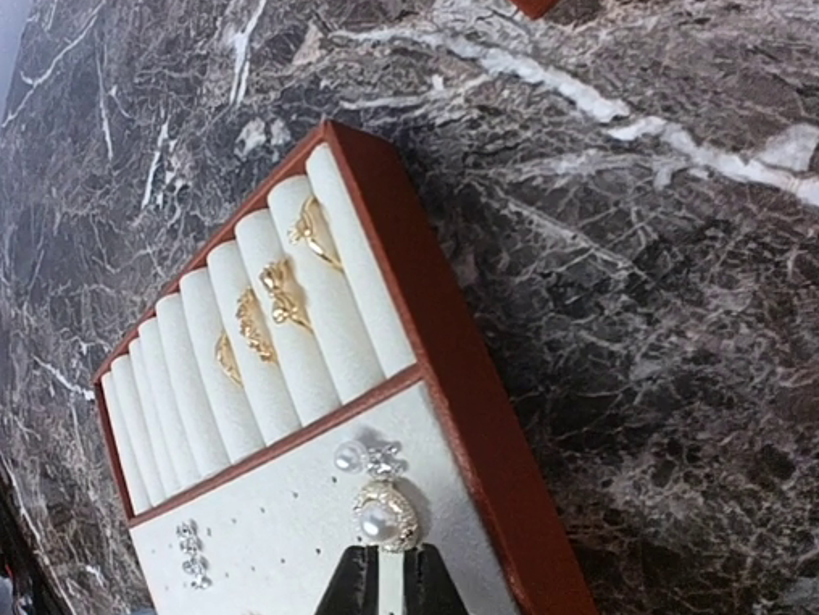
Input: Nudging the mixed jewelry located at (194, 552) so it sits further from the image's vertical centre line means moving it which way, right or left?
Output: left
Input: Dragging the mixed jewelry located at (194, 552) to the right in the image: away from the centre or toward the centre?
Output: toward the centre
